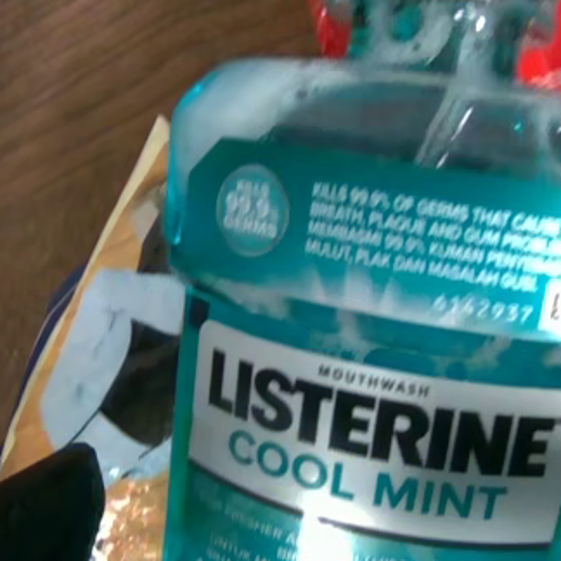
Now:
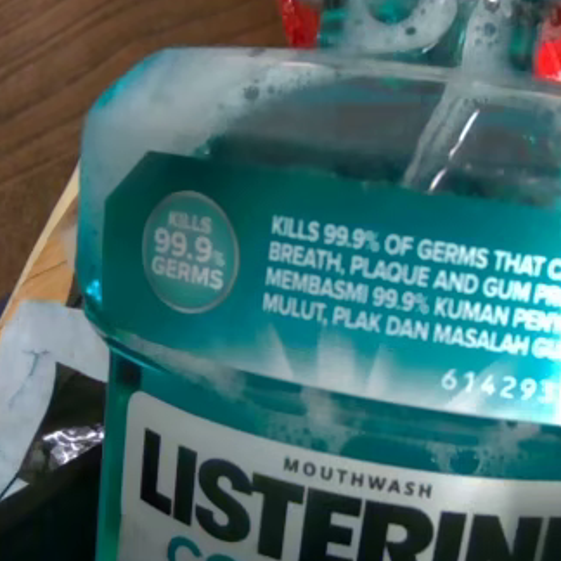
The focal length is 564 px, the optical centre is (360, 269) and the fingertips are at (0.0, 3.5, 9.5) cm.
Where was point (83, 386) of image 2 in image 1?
[153, 339]
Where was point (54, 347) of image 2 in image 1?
[129, 306]
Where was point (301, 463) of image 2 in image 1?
[332, 369]
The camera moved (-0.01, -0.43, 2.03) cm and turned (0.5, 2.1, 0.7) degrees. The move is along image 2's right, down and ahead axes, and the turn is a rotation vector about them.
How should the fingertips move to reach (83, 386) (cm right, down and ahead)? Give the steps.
In image 1: (153, 339)
Lens distortion: small
Without the rotation = (153, 339) rotated by (-0.5, -2.1, -0.7) degrees = (130, 348)
Disparity in x = 130 - 83 = 47 px
Pixels from centre = 130 - 360 = -230 px
Depth = (focal length * move right - pixels from centre * move ahead) / disparity = (564 * (-0.01) - (-230) * 2.03) / 47 = (-5.64 - (-466.9)) / 47 = 461.26 / 47 = 9.8 cm
Right of the camera = (x - centre x) * depth / focal length = (83 - 360) * 9.8 / 564 = -4.8 cm
Down from the camera = (y - centre y) * depth / focal length = (386 - 269) * 9.8 / 564 = 2.0 cm
From the fingertips = (right, down, depth) - fingertips = (-4.8, 2.0, 9.8) - (0.0, 3.5, 9.5) = (-4.8, -1.5, 0.3) cm
Between the fingers? maybe
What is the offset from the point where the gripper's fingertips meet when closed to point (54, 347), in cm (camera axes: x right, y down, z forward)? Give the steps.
In image 1: (129, 306)
Lens distortion: small
Without the rotation = (129, 306) rotated by (-0.5, -2.1, -0.7) degrees = (105, 315)
Disparity in x = 105 - 54 = 51 px
Pixels from centre = 105 - 360 = -255 px
Depth = (focal length * move right - pixels from centre * move ahead) / disparity = (564 * (-0.01) - (-255) * 2.03) / 51 = (-5.64 - (-517.65)) / 51 = 512.01 / 51 = 10.0 cm
Right of the camera = (x - centre x) * depth / focal length = (54 - 360) * 10.0 / 564 = -5.4 cm
Down from the camera = (y - centre y) * depth / focal length = (347 - 269) * 10.0 / 564 = 1.4 cm
From the fingertips = (right, down, depth) - fingertips = (-5.4, 1.4, 10.0) - (0.0, 3.5, 9.5) = (-5.4, -2.1, 0.5) cm
Between the fingers? no
